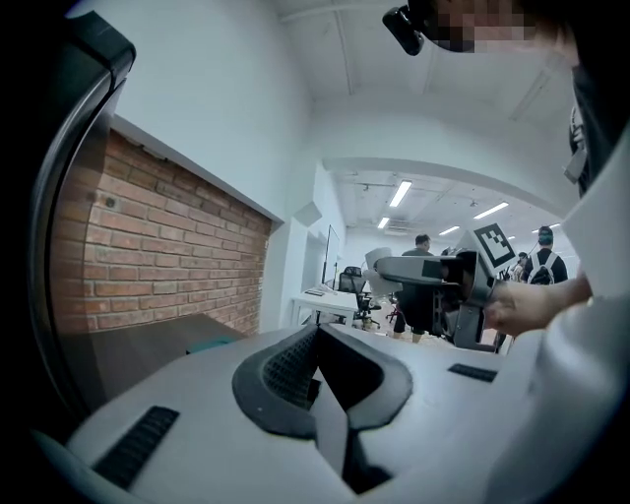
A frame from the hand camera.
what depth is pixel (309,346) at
about 92mm
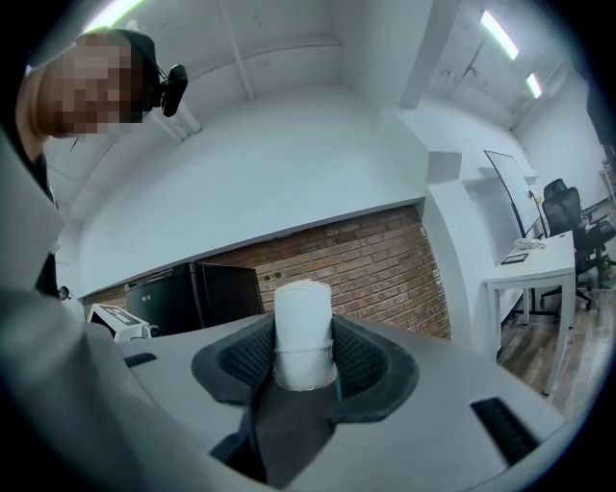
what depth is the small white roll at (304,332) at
about 91mm
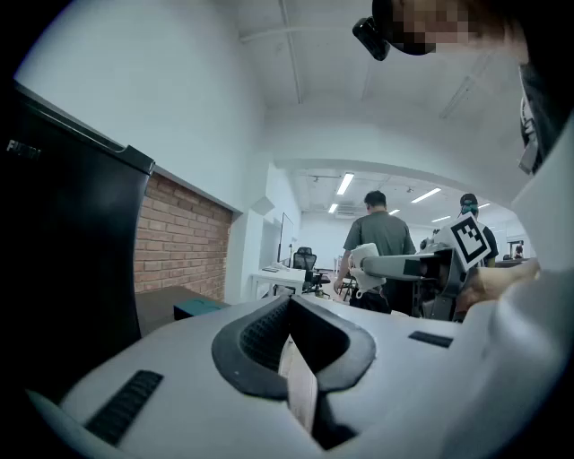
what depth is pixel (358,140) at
about 1431mm
